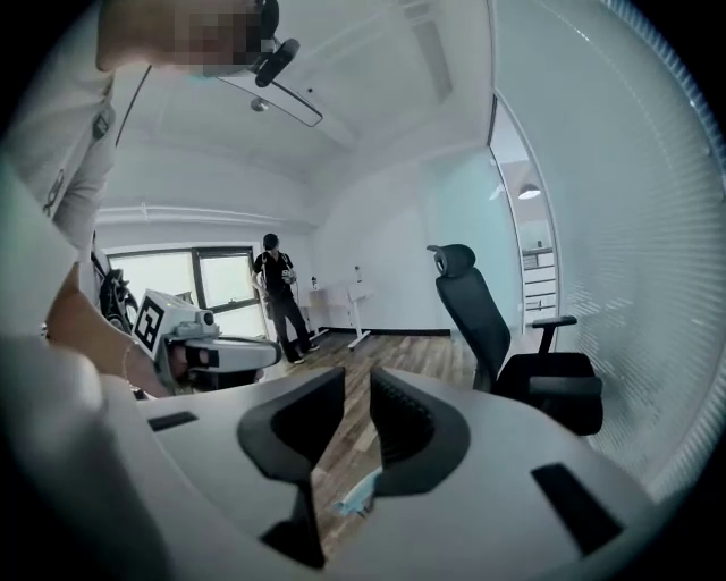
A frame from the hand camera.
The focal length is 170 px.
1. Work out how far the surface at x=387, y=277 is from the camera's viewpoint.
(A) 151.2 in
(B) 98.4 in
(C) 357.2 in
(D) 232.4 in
B
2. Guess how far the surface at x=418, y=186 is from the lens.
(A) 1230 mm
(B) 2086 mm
B
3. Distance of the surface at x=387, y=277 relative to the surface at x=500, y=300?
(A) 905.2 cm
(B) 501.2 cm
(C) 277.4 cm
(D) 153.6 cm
D
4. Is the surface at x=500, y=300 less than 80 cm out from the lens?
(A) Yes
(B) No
B
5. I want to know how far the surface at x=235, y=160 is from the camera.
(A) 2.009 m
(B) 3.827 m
A
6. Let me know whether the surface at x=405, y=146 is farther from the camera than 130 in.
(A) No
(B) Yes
A
